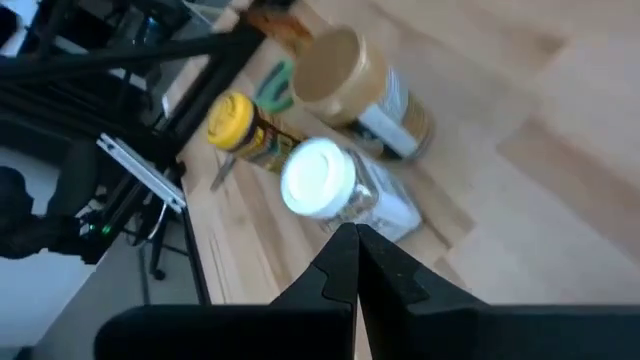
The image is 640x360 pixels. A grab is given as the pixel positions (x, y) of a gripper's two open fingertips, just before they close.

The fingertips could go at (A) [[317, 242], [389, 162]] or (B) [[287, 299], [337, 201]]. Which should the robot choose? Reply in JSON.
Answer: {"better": "A", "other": "finger_hits_object"}

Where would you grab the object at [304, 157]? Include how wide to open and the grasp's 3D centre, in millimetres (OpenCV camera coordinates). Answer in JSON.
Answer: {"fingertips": [[317, 241], [365, 142]], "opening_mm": 69, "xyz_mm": [10, 6, 201]}

